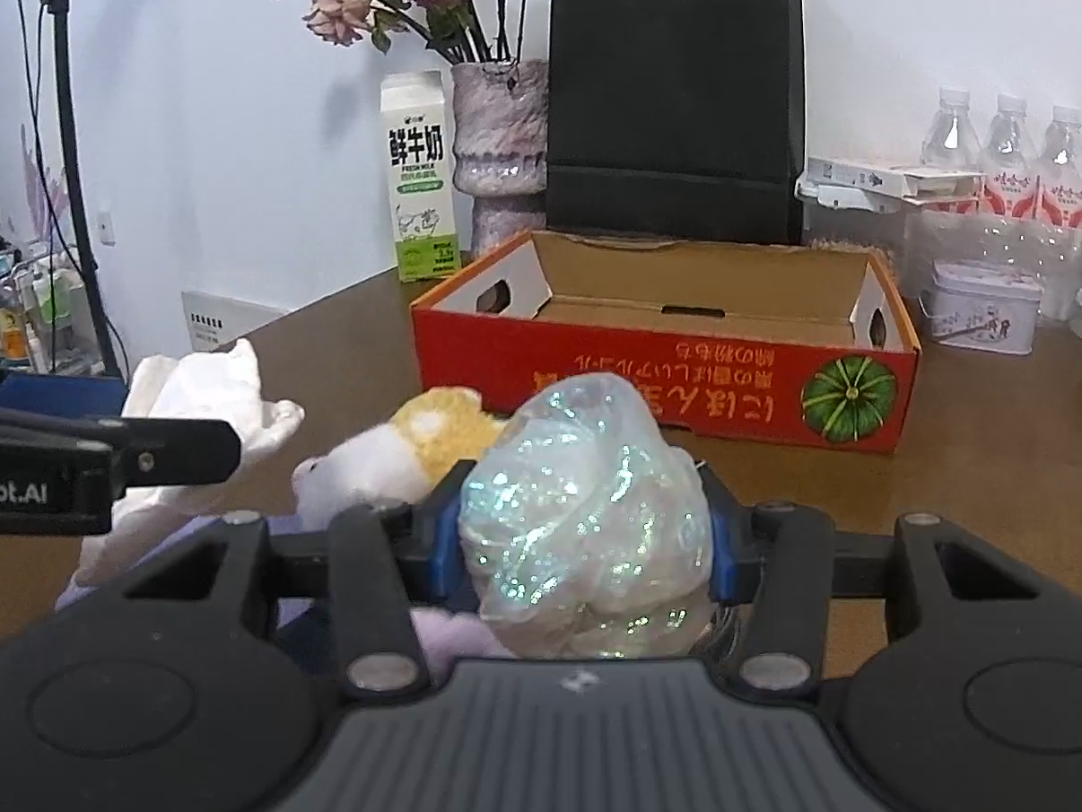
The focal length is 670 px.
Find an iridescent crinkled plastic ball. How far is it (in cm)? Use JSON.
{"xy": [591, 524], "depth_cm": 10.2}
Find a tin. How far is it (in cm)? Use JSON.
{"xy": [985, 304], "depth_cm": 50.5}
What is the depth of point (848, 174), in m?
0.555
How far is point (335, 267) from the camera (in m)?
1.027
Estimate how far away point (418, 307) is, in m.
0.441
